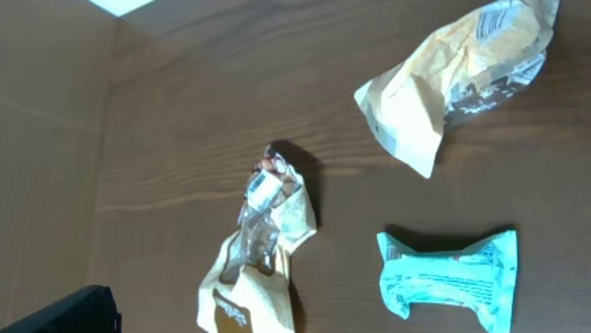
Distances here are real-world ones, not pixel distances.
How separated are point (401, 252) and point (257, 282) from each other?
0.155 metres

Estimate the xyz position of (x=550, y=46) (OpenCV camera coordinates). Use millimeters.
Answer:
(235, -111, 400)

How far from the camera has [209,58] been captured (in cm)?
65.7

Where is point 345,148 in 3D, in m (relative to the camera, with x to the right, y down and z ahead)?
(0.055, -0.020, 0.500)

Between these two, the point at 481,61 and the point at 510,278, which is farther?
the point at 481,61

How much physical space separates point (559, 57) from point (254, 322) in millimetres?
384

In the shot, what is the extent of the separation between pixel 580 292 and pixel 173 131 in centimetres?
52.8

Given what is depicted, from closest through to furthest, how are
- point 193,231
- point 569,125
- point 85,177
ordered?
point 569,125 → point 193,231 → point 85,177

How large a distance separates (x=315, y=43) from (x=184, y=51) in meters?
0.232

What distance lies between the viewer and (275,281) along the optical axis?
48.6 centimetres

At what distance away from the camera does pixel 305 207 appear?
467 mm

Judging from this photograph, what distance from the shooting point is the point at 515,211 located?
1.275ft

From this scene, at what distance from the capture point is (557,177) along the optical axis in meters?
0.375

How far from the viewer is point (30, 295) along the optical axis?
638 mm

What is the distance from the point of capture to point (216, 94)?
24.93 inches

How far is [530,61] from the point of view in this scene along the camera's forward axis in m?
0.389

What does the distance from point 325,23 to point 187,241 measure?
322mm

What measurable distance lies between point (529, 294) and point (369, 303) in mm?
147

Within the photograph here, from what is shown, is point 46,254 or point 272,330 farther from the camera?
point 46,254

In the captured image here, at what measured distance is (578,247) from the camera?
1.165 ft

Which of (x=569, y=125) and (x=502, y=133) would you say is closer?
(x=569, y=125)

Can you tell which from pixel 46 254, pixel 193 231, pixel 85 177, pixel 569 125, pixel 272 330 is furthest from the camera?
pixel 85 177

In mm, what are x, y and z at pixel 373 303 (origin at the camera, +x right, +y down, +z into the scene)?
(76, 132, 443)
